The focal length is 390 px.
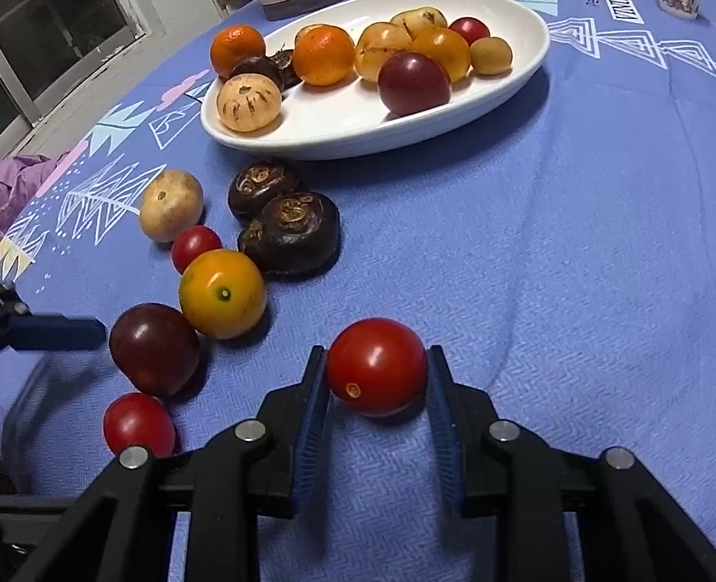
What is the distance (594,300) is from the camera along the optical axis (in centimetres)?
12.7

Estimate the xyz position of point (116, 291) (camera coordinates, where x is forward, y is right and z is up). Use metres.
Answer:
(0.208, -0.151, -0.003)

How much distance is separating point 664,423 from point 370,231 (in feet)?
0.485

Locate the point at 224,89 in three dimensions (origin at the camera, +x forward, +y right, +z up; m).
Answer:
(0.227, -0.093, 0.135)

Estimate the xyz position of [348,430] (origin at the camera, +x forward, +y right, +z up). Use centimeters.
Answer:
(12.9, -0.4, -4.9)

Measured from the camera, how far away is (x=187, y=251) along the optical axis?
17.5cm

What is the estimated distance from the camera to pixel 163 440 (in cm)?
13.1

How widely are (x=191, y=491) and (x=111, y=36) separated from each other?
1648mm

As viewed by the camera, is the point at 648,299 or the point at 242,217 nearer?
the point at 648,299

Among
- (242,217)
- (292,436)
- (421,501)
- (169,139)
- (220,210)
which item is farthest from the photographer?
(169,139)

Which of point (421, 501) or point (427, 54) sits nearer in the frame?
point (421, 501)

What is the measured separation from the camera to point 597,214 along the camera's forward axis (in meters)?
0.147

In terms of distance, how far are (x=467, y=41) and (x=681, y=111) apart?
15.5 cm

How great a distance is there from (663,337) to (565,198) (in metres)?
0.079

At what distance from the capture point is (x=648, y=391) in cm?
10.2

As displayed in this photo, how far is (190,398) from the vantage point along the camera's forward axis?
0.502 feet

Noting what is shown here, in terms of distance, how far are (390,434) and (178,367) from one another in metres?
0.085

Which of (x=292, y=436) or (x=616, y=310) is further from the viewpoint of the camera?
(x=616, y=310)

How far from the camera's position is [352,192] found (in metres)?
0.197

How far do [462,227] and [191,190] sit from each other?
0.494 feet

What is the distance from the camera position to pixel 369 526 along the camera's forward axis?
0.107 m

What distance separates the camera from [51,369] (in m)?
0.187

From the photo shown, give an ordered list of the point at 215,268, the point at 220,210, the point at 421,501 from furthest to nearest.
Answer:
1. the point at 220,210
2. the point at 215,268
3. the point at 421,501
